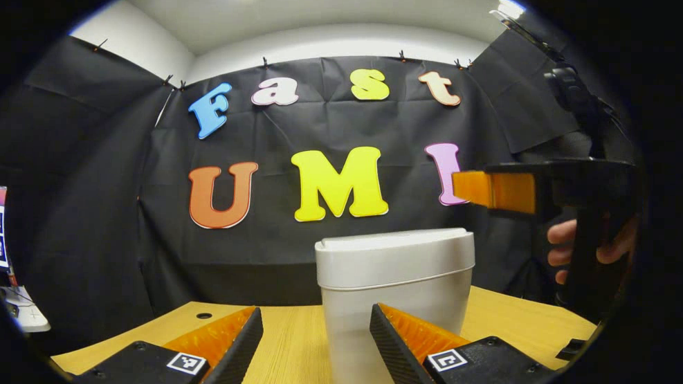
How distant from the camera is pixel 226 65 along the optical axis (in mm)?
988

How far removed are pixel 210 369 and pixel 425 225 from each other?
2.649 ft

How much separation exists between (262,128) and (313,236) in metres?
0.540

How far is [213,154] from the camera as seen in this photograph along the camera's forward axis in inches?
31.20

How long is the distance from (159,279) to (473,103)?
1663 mm

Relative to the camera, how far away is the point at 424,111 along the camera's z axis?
35.55 inches

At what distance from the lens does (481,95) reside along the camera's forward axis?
868 mm

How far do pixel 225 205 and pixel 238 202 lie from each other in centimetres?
5.5

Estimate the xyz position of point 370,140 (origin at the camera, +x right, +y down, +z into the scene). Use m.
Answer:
(0.118, -0.233, 0.856)

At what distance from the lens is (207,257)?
2.163 ft

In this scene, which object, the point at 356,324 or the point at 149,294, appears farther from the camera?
the point at 149,294

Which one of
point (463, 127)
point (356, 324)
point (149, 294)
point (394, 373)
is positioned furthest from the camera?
point (463, 127)

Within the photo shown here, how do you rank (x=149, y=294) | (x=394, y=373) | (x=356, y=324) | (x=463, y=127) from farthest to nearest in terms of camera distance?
(x=463, y=127), (x=149, y=294), (x=356, y=324), (x=394, y=373)

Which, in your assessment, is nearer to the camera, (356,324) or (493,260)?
(356,324)

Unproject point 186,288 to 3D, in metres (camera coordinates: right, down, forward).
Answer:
(-0.593, 0.406, 0.617)

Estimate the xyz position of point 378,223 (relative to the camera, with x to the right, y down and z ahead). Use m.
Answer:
(0.133, 0.127, 0.775)

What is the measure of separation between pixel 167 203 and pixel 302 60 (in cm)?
101.2

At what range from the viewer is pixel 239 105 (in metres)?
0.866

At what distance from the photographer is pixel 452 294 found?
0.589ft

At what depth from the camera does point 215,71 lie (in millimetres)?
965

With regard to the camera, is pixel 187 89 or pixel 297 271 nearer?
pixel 297 271

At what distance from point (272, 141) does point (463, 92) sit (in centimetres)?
98.3

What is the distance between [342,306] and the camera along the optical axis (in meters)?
0.177
